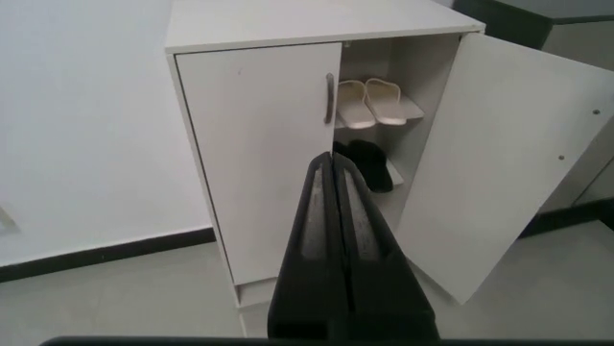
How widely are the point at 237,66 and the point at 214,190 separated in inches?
8.99

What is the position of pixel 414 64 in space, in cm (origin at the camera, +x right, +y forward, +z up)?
(23.7, 68.3, 24.3)

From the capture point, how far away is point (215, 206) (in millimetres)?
583

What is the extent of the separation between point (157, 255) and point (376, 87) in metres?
0.840

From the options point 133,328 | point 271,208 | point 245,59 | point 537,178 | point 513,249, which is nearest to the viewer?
point 245,59

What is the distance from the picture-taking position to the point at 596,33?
0.579 m

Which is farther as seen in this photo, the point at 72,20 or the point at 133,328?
the point at 133,328

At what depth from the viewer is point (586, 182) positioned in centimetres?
99.9

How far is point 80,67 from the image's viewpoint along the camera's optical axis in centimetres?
62.3

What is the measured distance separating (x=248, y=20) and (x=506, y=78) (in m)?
0.404

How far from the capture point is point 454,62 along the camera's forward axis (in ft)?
1.800

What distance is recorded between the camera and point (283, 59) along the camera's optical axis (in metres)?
0.438

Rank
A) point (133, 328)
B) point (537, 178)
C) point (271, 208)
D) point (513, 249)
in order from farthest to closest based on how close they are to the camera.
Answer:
point (513, 249) → point (133, 328) → point (271, 208) → point (537, 178)

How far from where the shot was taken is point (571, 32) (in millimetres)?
559

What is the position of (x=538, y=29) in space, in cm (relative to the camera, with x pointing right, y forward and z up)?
(41.4, 55.6, 26.2)

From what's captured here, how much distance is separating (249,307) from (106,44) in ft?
2.411

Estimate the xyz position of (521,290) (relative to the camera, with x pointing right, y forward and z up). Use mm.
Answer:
(683, 990, -360)

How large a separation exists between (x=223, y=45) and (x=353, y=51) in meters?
0.434

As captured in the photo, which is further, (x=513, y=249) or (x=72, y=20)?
(x=513, y=249)

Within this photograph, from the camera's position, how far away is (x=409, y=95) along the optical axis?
28.71 inches

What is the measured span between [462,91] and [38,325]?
118.7cm

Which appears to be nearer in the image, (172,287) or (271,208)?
(271,208)

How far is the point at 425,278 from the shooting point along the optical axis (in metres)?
0.976
